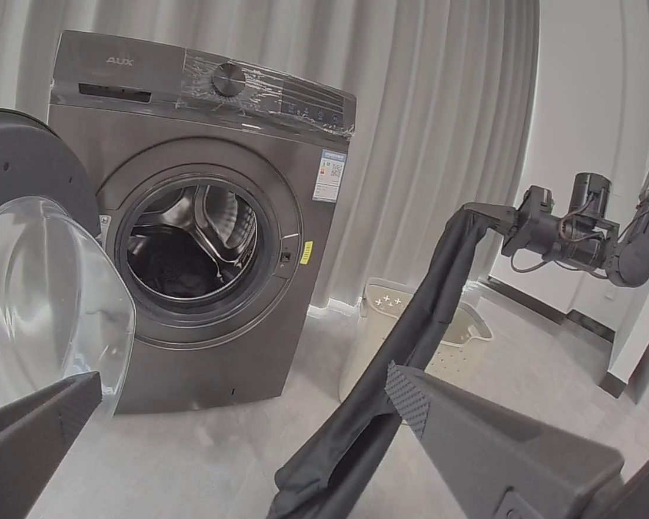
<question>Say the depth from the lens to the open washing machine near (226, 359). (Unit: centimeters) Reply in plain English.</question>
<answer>The estimated depth of the open washing machine near (226, 359) from the camera is 69.7 cm.</answer>
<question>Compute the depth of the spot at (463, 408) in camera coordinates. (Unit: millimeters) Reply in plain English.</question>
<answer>From the lens, the spot at (463, 408) is about 81 mm away.</answer>
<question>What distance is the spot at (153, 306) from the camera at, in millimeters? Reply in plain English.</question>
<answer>The depth of the spot at (153, 306) is 553 mm.</answer>
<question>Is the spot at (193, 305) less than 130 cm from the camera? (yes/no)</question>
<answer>Yes.</answer>
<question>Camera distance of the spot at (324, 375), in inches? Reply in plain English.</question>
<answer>Measured from the camera, the spot at (324, 375) is 41.2 in away.</answer>
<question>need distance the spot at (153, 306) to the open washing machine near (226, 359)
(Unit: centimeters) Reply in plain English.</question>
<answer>A string stretched from the spot at (153, 306) to the open washing machine near (226, 359) would measure 23.1 cm.</answer>
